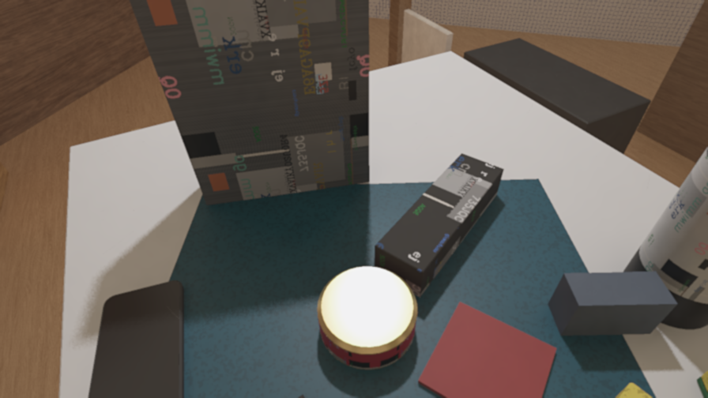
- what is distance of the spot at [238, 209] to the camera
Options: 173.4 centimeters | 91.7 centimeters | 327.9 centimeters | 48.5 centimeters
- 48.5 centimeters
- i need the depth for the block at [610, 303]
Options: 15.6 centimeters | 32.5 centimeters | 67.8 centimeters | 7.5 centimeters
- 32.5 centimeters
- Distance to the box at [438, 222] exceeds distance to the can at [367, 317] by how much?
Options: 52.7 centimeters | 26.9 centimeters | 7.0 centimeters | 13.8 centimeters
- 7.0 centimeters
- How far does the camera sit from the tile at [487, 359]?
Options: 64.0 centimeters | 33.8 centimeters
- 33.8 centimeters
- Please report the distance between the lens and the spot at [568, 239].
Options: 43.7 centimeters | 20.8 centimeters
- 43.7 centimeters
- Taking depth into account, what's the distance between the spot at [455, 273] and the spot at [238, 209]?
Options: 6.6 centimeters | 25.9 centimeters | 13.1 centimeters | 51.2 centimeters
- 25.9 centimeters
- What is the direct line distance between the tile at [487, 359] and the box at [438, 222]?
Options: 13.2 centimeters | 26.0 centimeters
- 13.2 centimeters
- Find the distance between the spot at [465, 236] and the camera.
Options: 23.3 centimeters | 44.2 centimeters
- 44.2 centimeters
